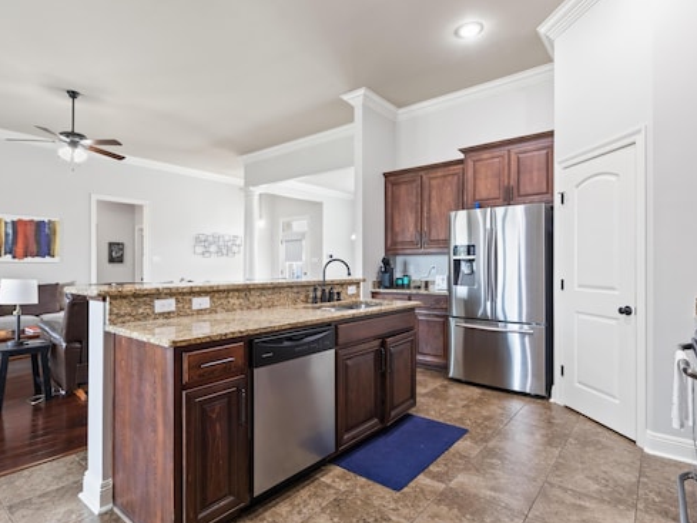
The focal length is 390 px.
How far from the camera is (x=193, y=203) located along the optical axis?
7.98 meters

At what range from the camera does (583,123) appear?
10.3 feet

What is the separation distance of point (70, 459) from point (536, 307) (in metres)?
3.72

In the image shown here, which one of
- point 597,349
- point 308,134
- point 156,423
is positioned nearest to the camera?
point 156,423

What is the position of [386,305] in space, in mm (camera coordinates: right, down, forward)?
(287, 338, 2938)

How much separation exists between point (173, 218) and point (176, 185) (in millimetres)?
662

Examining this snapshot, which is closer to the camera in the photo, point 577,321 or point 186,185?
point 577,321

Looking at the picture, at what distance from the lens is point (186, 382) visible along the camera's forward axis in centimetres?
155

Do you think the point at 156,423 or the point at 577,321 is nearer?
the point at 156,423

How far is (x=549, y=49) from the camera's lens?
12.1 ft

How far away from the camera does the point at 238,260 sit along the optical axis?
346 inches

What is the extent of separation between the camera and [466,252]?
3.96 m

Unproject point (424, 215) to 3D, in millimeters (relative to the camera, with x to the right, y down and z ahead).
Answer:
(894, -533, 4702)

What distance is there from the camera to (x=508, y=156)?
13.0 ft

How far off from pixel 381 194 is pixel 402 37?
182 centimetres

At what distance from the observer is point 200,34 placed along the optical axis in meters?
3.49

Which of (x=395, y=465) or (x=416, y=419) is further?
(x=416, y=419)

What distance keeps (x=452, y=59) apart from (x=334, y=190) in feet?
19.0

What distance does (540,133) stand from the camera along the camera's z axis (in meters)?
3.77

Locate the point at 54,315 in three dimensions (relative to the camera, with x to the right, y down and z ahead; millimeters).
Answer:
(-4094, 763, 5319)

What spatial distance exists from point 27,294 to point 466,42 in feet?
15.1

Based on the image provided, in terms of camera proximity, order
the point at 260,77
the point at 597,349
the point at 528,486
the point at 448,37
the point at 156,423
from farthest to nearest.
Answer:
the point at 260,77 > the point at 448,37 > the point at 597,349 > the point at 528,486 > the point at 156,423

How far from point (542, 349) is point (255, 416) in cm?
272
